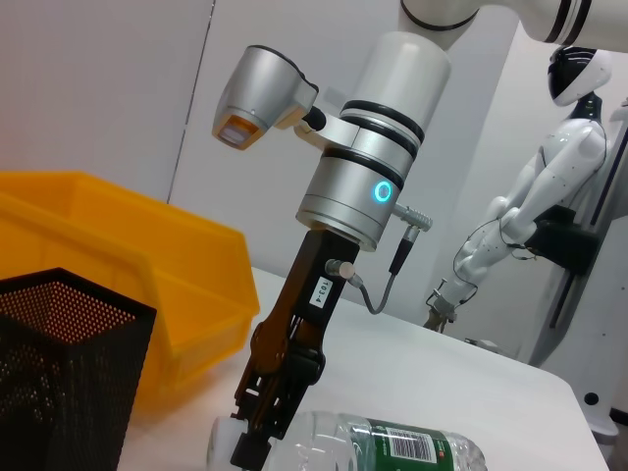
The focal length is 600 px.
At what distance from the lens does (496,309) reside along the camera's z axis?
248.8cm

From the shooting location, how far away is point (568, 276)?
6.672ft

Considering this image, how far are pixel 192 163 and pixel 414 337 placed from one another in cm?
40.6

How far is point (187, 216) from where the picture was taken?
0.537m

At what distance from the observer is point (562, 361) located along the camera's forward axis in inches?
79.71

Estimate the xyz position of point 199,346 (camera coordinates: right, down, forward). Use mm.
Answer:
(-78, 80, 436)

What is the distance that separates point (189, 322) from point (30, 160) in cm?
22.4

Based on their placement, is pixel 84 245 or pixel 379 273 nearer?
pixel 84 245

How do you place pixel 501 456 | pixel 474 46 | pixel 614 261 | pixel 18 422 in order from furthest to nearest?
1. pixel 614 261
2. pixel 474 46
3. pixel 501 456
4. pixel 18 422

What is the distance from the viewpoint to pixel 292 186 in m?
0.867

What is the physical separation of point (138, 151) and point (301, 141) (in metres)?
0.225

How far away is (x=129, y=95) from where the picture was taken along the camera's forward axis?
0.705 meters

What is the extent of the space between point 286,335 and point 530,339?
1.992 meters

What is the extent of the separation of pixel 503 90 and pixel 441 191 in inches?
69.02

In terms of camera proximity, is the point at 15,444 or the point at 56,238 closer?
the point at 15,444

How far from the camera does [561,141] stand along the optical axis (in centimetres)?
189.9

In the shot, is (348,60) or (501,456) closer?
(501,456)

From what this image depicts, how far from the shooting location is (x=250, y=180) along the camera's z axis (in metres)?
0.875

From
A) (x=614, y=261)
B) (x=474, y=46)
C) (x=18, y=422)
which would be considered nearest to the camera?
(x=18, y=422)

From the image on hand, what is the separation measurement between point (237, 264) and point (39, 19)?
0.278 meters

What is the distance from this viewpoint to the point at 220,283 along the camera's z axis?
0.529 meters

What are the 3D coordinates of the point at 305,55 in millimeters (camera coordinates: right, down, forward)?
(-2, -253, 831)

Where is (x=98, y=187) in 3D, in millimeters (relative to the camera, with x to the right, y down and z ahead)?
(-195, -47, 562)
